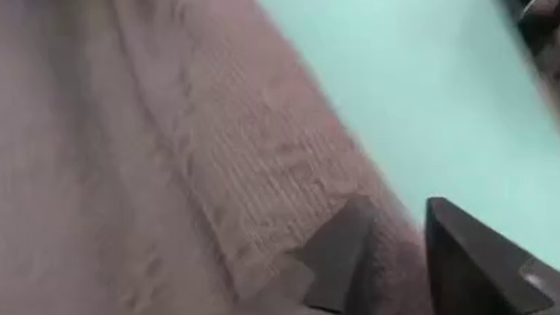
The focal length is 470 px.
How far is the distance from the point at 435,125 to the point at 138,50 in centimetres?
11.0

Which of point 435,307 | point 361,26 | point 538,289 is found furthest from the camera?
point 361,26

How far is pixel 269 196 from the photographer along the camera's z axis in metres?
0.123

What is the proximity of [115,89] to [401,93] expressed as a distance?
0.104 m

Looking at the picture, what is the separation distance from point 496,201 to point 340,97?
69 millimetres

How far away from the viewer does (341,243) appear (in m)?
0.081

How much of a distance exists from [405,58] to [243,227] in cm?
11.0

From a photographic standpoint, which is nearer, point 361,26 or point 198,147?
point 198,147

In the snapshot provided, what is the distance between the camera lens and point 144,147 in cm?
15.5

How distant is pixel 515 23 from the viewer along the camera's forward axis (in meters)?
0.198

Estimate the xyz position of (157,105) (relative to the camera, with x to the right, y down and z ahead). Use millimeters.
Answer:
(-37, -16, 151)

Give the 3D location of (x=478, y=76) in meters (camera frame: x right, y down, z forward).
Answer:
(0.084, -0.035, 0.189)

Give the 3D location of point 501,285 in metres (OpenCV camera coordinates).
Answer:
(0.031, 0.018, 0.062)

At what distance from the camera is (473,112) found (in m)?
0.180

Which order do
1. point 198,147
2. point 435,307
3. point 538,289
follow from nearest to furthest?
point 538,289 < point 435,307 < point 198,147

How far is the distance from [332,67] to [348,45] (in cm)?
1.5

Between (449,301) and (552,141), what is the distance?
125mm

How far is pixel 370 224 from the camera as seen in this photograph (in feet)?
0.298

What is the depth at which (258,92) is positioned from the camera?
0.445 ft

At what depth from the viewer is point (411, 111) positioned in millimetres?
178

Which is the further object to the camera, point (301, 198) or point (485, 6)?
point (485, 6)

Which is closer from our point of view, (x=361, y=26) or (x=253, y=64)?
(x=253, y=64)

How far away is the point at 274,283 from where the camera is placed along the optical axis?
0.068 m
